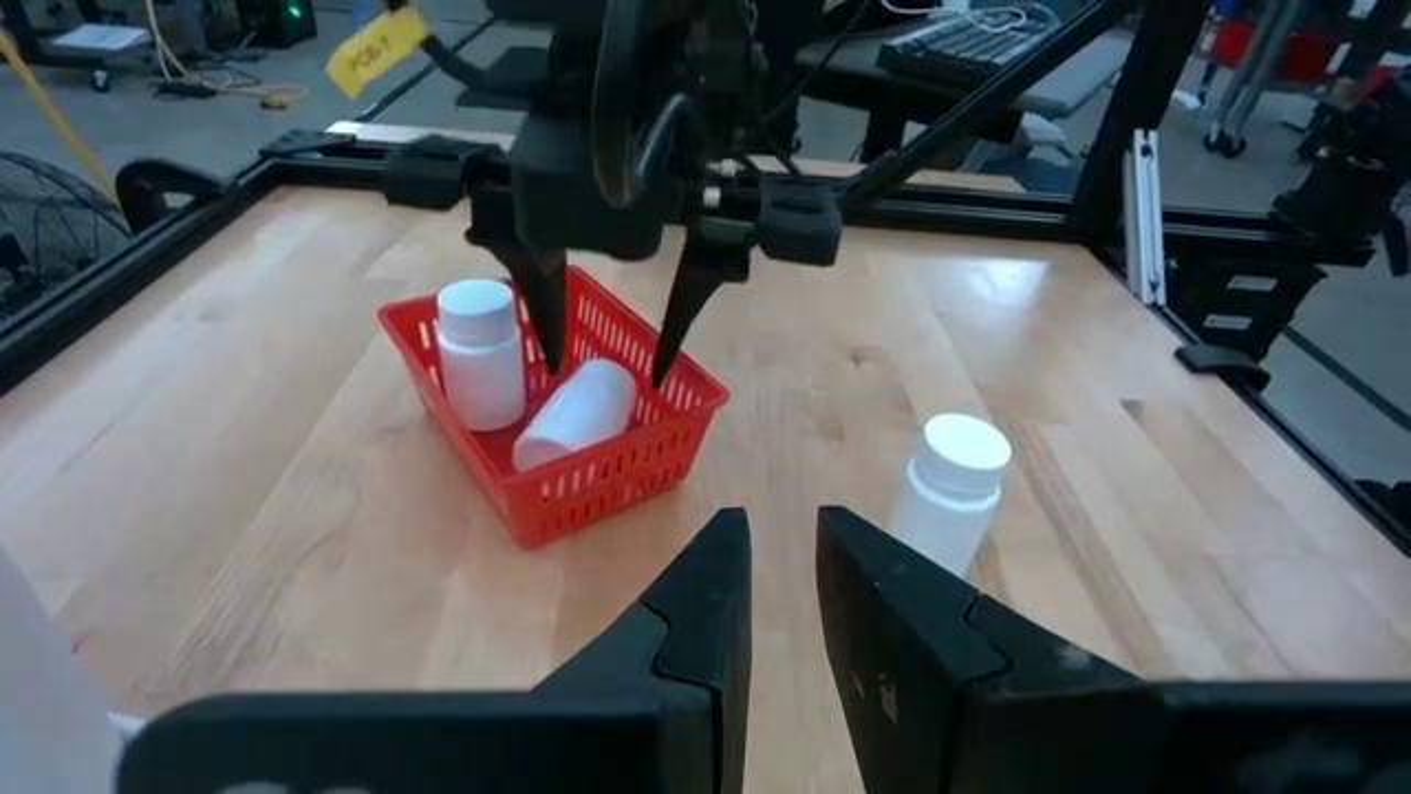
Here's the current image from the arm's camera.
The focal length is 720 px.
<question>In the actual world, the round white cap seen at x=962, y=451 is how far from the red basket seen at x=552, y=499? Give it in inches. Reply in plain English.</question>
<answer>roughly 6.7 inches</answer>
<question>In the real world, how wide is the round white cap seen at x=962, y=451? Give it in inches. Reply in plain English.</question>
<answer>Approximately 1.4 inches.</answer>
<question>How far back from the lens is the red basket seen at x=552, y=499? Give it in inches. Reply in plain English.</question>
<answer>About 12.0 inches.</answer>
